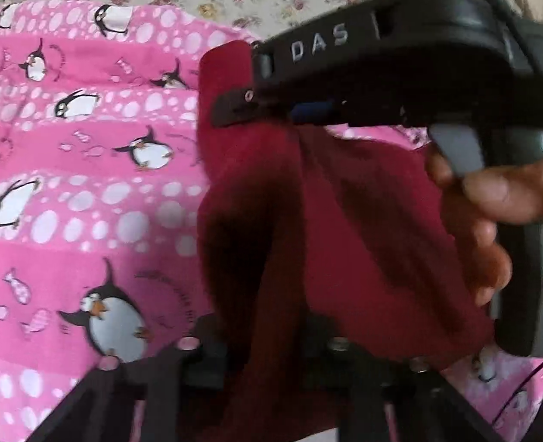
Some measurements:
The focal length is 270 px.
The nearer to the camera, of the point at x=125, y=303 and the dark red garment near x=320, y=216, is the point at x=125, y=303.
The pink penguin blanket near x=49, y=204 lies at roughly 127 millimetres from the camera.
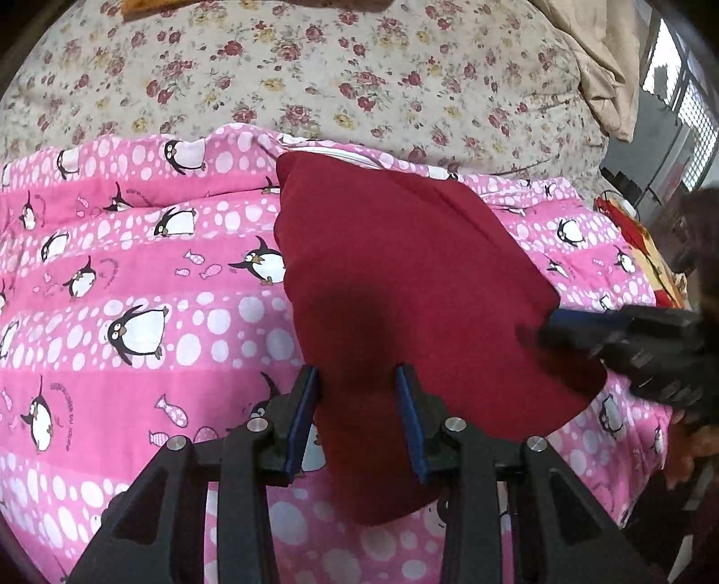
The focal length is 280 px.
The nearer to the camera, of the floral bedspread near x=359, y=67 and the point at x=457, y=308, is the point at x=457, y=308.
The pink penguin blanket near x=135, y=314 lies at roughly 152 millimetres from the camera.
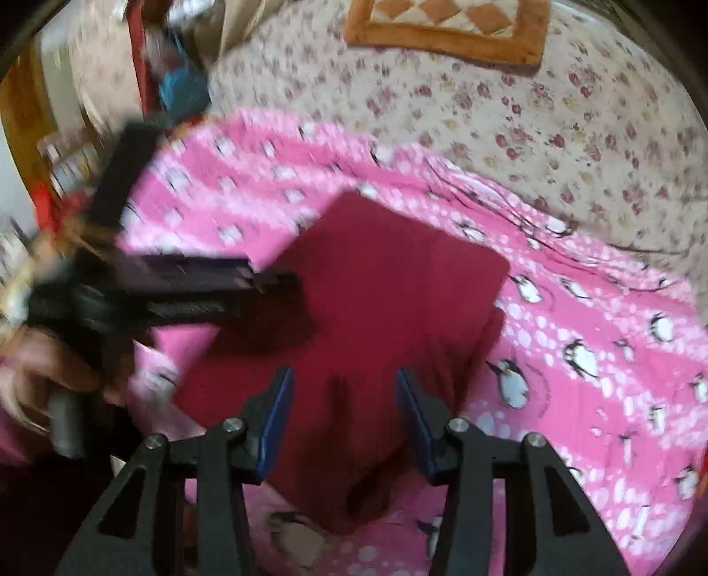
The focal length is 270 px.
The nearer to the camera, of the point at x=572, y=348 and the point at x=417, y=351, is the point at x=417, y=351.
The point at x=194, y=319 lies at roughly 111 millimetres from the camera.
